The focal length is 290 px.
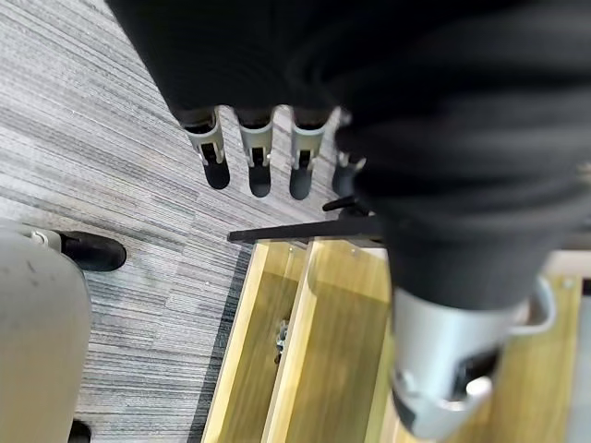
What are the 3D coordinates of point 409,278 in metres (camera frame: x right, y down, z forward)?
(0.021, 0.007, 0.055)

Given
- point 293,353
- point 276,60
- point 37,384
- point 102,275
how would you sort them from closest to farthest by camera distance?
point 276,60, point 37,384, point 293,353, point 102,275

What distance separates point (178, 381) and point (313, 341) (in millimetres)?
359

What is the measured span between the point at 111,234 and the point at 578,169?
0.646 metres

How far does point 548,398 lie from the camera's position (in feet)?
1.157

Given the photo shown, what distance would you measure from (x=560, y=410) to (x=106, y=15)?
0.950 meters

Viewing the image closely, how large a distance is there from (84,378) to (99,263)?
0.714ft

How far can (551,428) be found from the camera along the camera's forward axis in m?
0.342

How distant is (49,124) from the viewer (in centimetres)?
49.1

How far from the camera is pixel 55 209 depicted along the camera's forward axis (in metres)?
0.500

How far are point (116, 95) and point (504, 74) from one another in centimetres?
68.4

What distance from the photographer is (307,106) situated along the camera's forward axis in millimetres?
86

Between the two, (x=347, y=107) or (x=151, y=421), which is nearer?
(x=347, y=107)

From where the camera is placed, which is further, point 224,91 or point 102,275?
point 102,275

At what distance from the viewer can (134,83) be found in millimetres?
563

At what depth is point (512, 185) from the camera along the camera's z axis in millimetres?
43

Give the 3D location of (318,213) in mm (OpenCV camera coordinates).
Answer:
(50, -76, 847)

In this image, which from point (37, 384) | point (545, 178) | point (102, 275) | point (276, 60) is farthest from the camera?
point (102, 275)

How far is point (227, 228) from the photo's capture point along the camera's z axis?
2.234ft

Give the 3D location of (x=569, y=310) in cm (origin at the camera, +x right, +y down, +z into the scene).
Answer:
(34.1, 9.0, 36.2)

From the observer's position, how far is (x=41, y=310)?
165mm

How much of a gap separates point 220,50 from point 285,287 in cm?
59.8

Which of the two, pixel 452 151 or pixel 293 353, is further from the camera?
pixel 293 353
